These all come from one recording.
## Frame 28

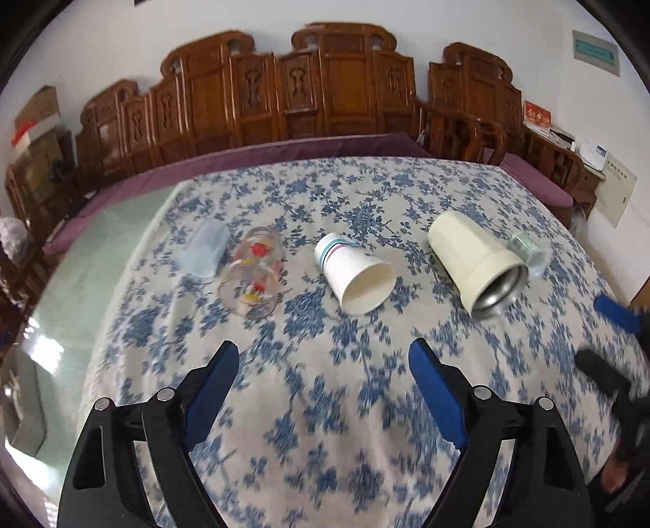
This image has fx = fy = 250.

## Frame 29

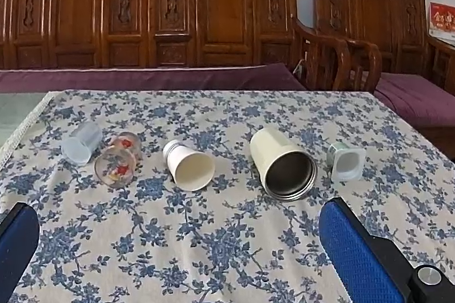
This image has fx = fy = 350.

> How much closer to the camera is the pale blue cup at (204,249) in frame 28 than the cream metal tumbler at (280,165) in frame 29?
25.2 cm.
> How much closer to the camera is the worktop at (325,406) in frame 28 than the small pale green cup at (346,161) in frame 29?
36.0 cm.
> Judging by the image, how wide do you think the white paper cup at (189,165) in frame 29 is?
Roughly 9.0 cm.
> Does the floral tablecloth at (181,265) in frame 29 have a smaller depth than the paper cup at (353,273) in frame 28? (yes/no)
No.
